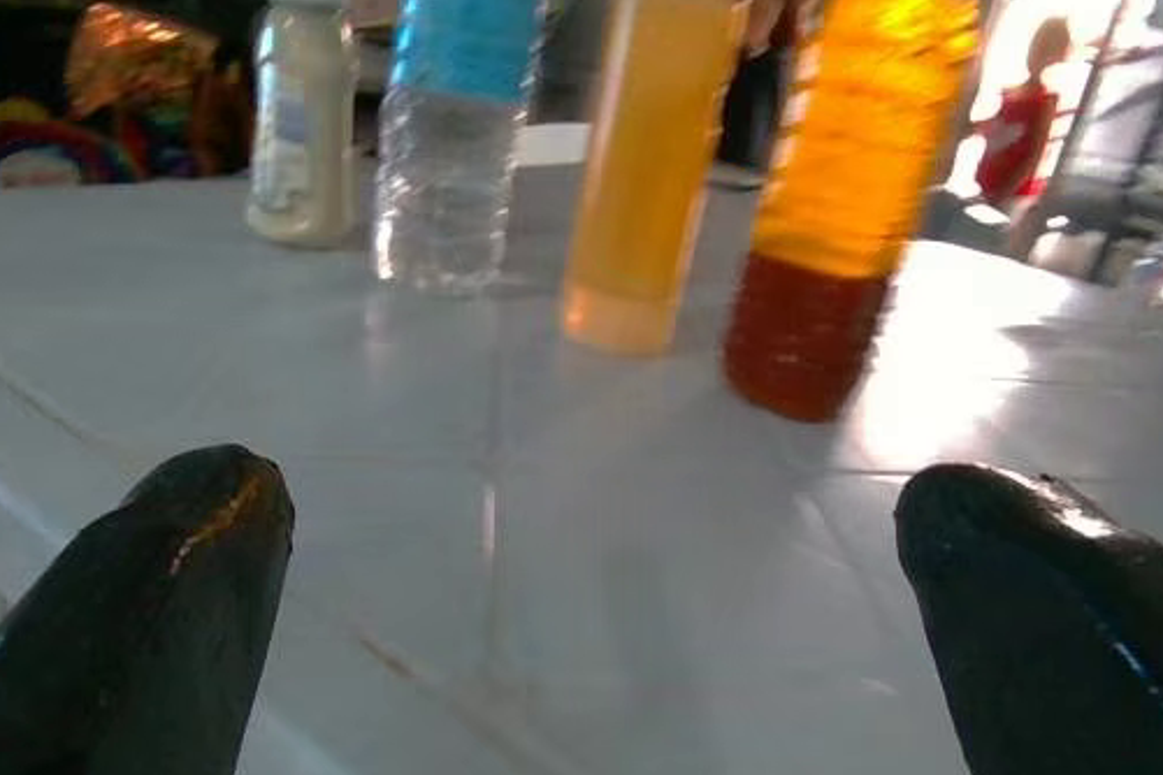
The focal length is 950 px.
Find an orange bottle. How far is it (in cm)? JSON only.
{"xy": [880, 77], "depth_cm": 32.8}
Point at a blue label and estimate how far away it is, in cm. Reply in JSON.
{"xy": [472, 19], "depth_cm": 38.8}
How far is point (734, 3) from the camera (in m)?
0.352
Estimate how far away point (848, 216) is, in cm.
34.7
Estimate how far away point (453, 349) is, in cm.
38.9
